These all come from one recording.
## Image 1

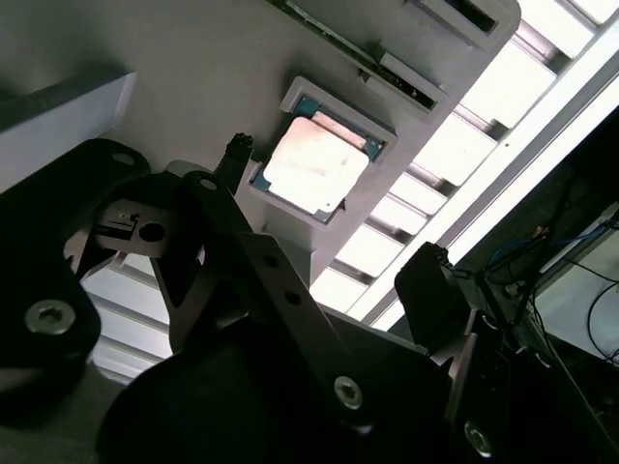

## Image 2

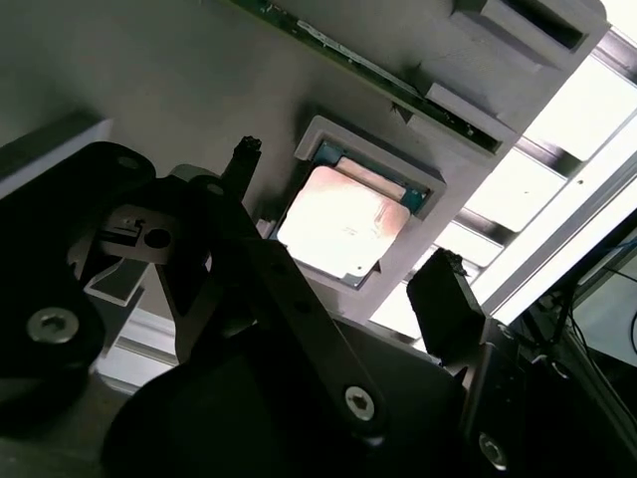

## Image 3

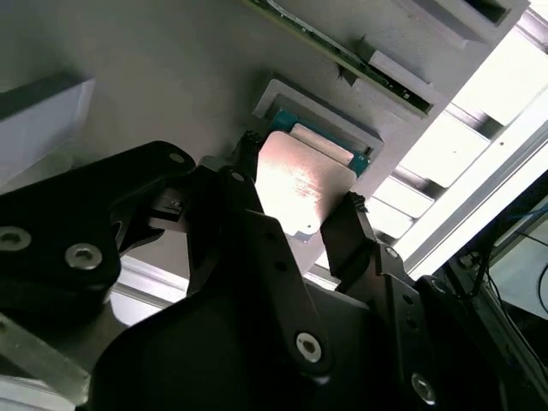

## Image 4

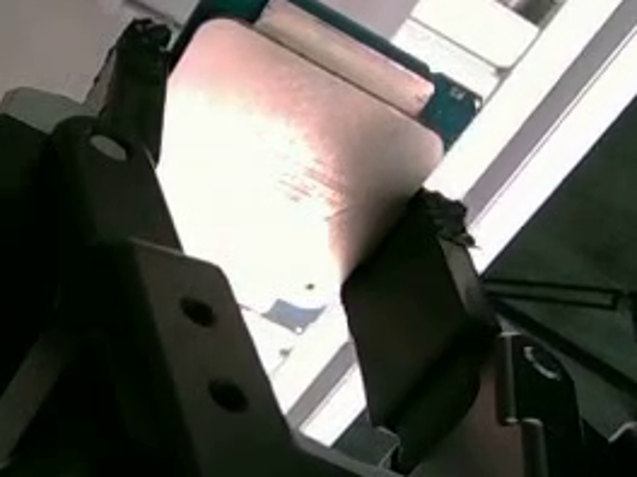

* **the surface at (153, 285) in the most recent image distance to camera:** 8.5 centimeters
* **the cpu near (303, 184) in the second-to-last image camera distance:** 14.5 centimeters
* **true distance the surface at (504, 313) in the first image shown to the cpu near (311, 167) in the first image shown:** 101.0 centimeters
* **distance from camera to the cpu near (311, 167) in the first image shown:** 19.2 centimeters
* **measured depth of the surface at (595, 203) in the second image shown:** 17.4 centimeters
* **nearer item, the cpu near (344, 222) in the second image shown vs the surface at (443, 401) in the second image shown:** The surface at (443, 401) in the second image shown
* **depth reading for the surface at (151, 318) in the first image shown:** 28.8 centimeters
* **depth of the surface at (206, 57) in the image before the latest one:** 14.2 centimeters
